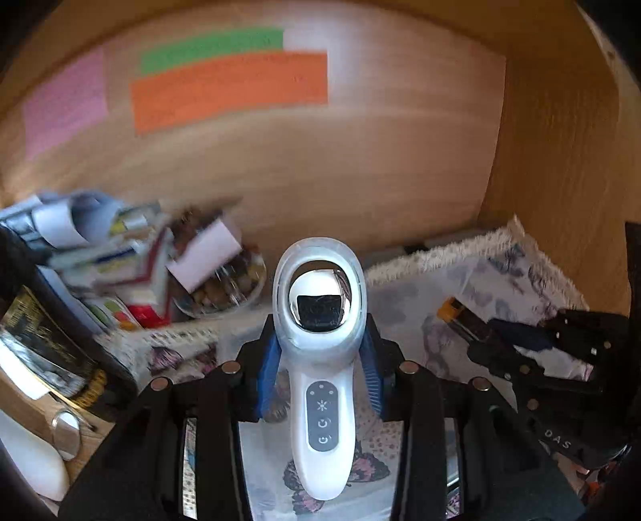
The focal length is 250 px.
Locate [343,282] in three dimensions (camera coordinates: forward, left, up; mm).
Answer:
(100, -10, -10)

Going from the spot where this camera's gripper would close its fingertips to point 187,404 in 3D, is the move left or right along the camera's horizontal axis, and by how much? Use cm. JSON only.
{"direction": "left", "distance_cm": 4.3}

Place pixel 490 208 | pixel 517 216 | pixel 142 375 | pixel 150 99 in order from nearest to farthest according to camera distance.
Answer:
pixel 150 99, pixel 142 375, pixel 517 216, pixel 490 208

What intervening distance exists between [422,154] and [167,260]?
33.7cm

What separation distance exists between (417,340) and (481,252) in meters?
0.203

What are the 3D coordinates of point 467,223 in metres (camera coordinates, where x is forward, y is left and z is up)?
(0.415, -0.287, 0.068)

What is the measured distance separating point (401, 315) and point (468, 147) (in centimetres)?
28.8

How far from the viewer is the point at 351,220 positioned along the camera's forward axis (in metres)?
0.331

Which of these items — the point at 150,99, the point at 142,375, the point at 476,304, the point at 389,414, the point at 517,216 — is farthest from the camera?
the point at 517,216

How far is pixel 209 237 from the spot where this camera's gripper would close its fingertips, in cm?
13.4

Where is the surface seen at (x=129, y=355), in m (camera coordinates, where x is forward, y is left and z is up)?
(0.182, 0.198, -0.100)

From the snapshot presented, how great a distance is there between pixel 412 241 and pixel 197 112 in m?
0.363

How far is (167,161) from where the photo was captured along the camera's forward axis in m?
0.209

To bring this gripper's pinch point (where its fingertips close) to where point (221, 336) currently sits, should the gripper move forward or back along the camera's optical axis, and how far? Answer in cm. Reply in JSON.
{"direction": "forward", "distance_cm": 8.6}

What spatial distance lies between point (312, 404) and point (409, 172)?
1.022 feet

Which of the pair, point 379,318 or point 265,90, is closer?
point 265,90

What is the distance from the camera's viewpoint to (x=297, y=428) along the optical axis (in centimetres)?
9.7

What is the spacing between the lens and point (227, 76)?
178mm

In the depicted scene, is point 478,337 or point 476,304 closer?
point 478,337

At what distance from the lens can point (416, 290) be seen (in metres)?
0.283

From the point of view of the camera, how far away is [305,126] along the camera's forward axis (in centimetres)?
23.8

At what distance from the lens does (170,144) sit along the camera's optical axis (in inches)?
7.84

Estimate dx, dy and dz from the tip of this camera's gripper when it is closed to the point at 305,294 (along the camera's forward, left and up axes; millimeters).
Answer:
(-33, 6, 20)

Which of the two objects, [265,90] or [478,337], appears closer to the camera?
[478,337]

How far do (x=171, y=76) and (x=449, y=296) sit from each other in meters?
0.396

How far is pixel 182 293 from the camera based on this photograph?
216mm

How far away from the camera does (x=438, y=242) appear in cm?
35.2
